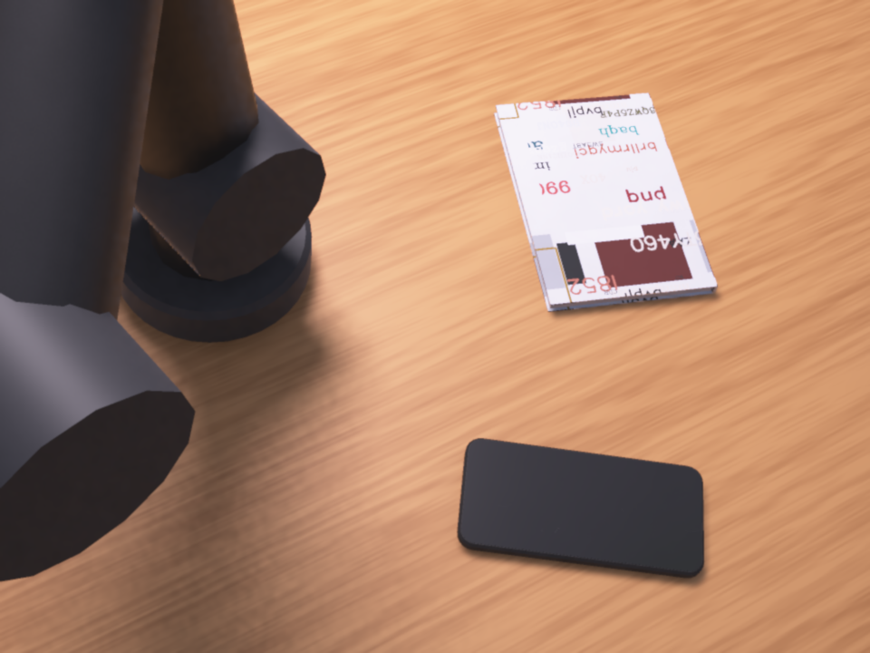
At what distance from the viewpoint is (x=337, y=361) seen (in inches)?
31.67

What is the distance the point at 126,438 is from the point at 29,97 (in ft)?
0.426

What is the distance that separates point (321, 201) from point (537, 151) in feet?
0.530

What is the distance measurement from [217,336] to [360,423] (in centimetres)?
10.7

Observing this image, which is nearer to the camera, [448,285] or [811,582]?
[811,582]

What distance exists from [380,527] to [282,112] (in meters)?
0.328

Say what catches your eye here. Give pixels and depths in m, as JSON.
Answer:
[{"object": "book", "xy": [602, 202], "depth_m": 0.881}]

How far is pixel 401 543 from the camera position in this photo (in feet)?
2.442

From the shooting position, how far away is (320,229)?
857 millimetres

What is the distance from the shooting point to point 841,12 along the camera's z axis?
40.15 inches

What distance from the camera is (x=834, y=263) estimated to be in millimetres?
885

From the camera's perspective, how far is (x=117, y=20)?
0.474 meters

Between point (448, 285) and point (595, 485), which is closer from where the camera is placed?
point (595, 485)

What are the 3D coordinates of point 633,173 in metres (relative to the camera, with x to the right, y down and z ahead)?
(0.143, -0.110, 0.897)

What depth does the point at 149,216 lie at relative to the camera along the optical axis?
0.716 m

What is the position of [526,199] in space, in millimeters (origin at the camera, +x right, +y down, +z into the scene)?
(64, -90, 876)

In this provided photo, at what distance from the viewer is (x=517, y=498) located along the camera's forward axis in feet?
2.487

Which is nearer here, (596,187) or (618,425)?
(618,425)
